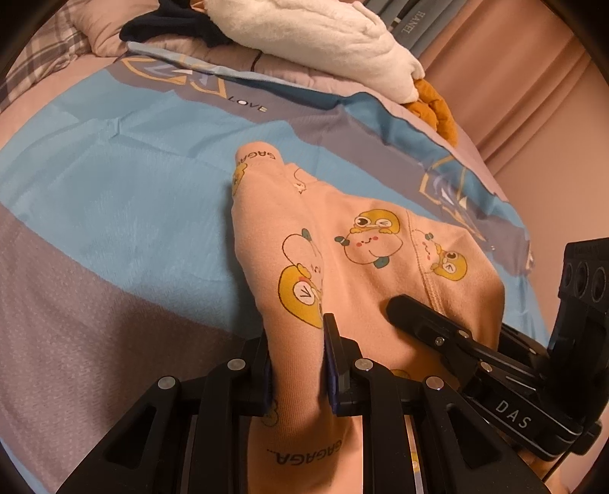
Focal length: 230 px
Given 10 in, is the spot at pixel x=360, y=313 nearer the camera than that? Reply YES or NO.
YES
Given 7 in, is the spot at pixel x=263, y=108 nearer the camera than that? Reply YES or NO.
NO
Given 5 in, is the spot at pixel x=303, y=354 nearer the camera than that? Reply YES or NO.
YES
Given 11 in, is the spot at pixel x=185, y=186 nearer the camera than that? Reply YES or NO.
YES
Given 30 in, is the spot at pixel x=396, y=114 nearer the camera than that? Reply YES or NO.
YES
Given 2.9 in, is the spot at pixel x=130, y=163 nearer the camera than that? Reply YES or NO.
NO
